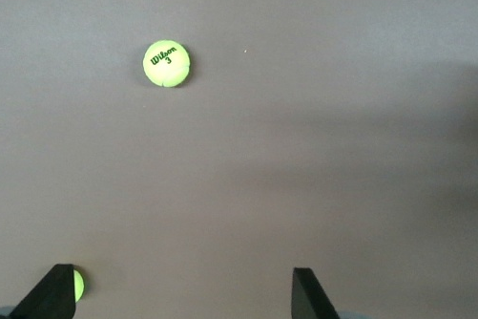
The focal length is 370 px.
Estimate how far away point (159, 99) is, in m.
0.599
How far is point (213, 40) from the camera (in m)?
0.579
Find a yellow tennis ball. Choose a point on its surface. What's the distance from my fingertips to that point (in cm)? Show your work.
Where the fingertips would meet: at (183, 288), depth ≈ 16.4 cm
Yellow tennis ball: at (167, 57), depth ≈ 52.8 cm
Forward = object depth - fingertip depth = 52.8 - 16.4 = 36.4 cm
Right of the fingertips ≈ -4.6 cm
Down from the fingertips ≈ -19.1 cm
Total distance = √(forward² + right² + down²) = √(36.4² + (-4.6)² + (-19.1)²) = 41.4 cm
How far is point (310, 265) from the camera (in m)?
0.652
